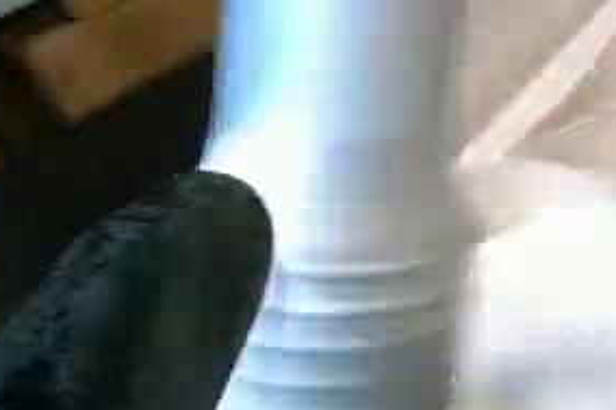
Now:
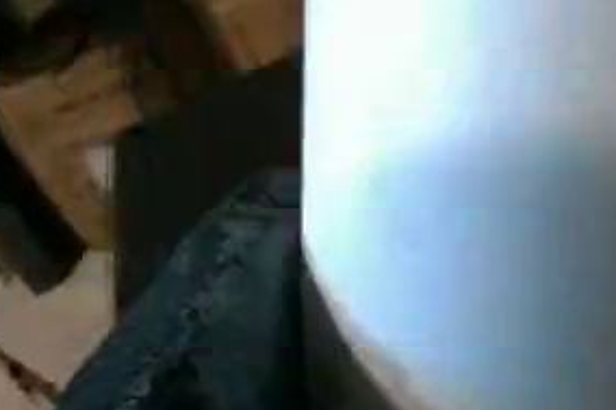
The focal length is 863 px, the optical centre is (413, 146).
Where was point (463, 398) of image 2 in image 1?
hidden
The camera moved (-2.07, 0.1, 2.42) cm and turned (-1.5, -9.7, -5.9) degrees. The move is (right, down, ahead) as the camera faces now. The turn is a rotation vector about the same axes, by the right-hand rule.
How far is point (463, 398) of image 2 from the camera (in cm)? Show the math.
In image 1: hidden, so can't triangulate
Depth ≈ 7.5 cm
